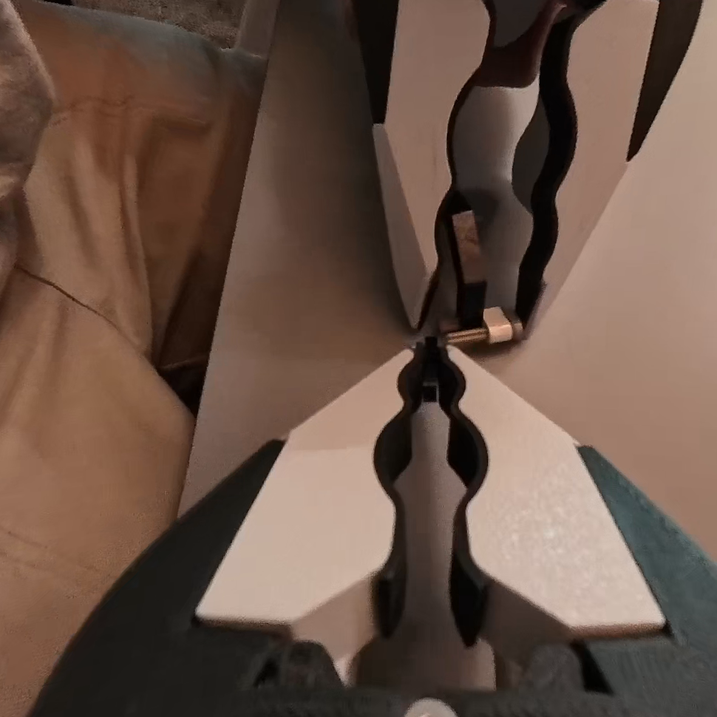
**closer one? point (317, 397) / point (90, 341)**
point (317, 397)

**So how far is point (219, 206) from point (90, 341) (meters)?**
about 0.101 m

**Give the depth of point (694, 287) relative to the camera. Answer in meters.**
about 0.186 m

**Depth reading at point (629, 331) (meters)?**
about 0.177 m

